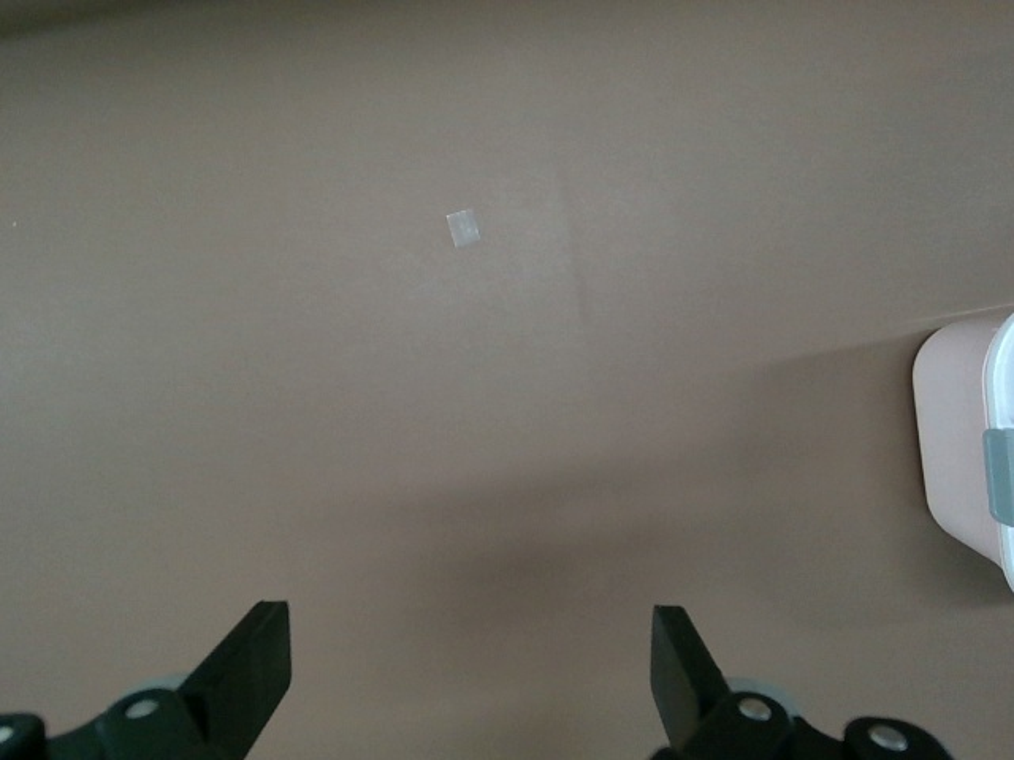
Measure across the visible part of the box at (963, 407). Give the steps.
Actual size ≈ 18.2 cm
Edges: (963, 319), (963, 543)
Size in the image = 543 − 319 = 224 px
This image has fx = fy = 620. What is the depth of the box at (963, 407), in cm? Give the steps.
Depth = focal length × actual size ÷ size in the image = 620 × 18.2 ÷ 224 = 50.4 cm
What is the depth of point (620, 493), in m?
0.566
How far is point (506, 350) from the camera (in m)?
0.559
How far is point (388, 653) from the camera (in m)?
0.593
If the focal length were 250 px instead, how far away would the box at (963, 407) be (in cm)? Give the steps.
Depth = focal length × actual size ÷ size in the image = 250 × 18.2 ÷ 224 = 20.3 cm
